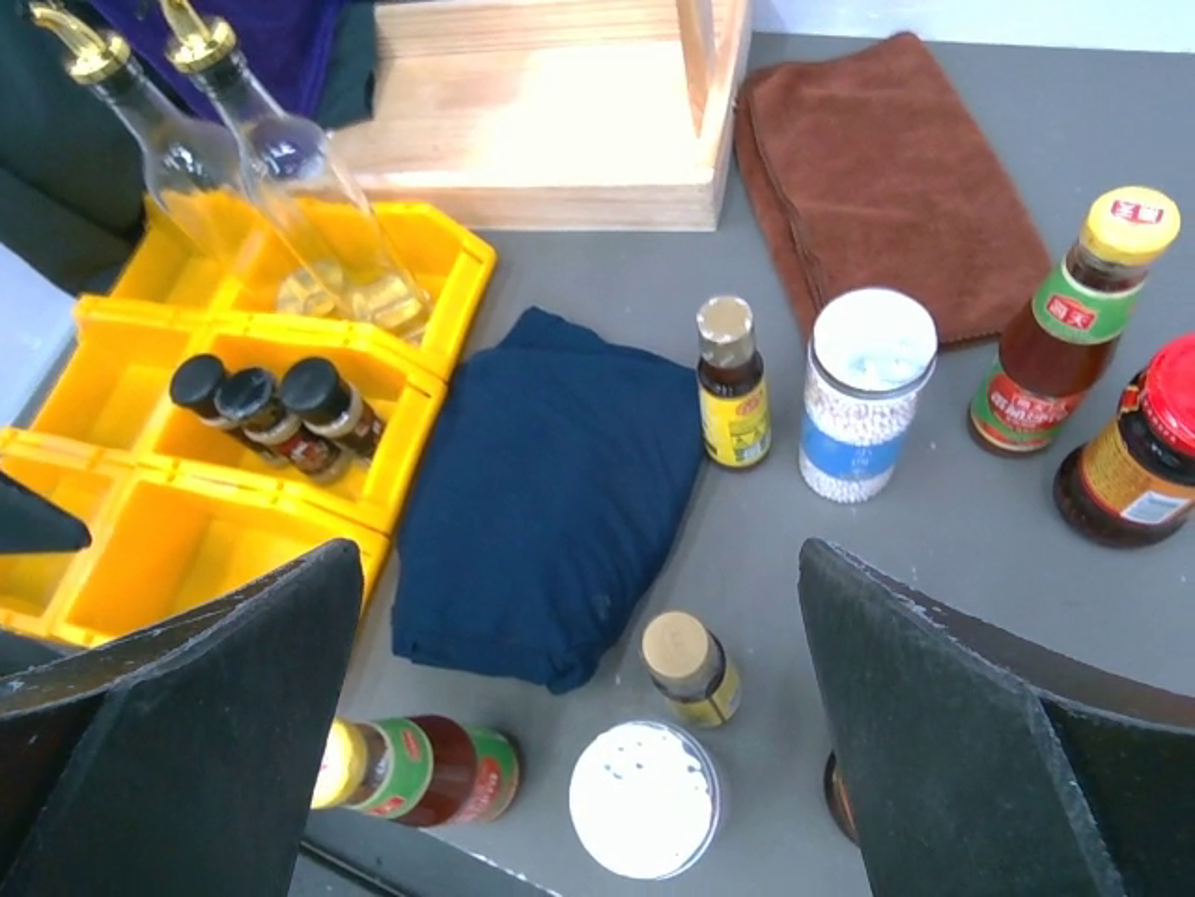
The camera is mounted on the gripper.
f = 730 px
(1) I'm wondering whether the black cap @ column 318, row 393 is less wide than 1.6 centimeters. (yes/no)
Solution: no
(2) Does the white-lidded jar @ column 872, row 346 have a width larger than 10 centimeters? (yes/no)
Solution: no
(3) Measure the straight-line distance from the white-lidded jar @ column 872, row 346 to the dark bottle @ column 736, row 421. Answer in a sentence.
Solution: It's about 10.0 centimeters.
